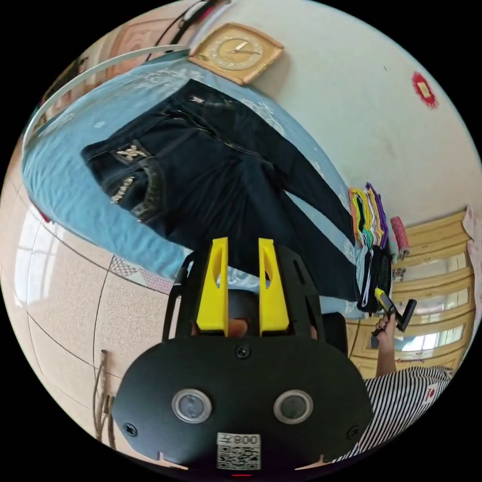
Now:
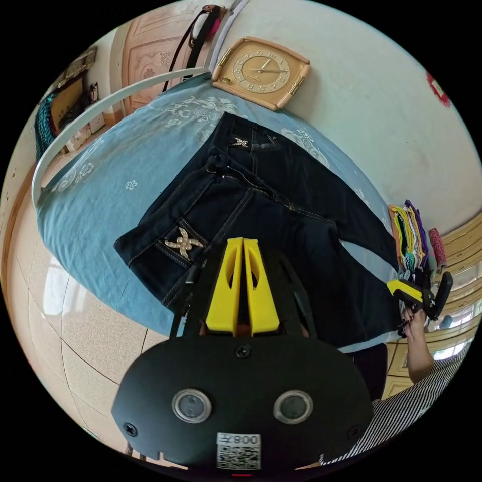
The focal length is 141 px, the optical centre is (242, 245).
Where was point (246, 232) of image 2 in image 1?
[180, 151]
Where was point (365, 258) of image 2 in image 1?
[314, 216]
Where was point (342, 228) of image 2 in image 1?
[283, 175]
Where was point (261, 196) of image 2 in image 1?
[204, 133]
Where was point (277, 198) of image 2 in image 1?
[217, 137]
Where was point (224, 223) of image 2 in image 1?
[164, 144]
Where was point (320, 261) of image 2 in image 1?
[250, 185]
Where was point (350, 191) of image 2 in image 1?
[303, 157]
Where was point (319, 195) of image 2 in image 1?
[262, 146]
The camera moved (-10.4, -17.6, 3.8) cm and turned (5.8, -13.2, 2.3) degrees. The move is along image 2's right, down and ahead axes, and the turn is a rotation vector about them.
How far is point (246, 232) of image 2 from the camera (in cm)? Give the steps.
Match in image 1: (180, 151)
Lens distortion: too large to triangulate
Estimated depth ≈ 31.3 cm
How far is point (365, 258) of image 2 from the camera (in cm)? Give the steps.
Match in image 1: (314, 216)
Lens distortion: too large to triangulate
Estimated depth ≈ 52.5 cm
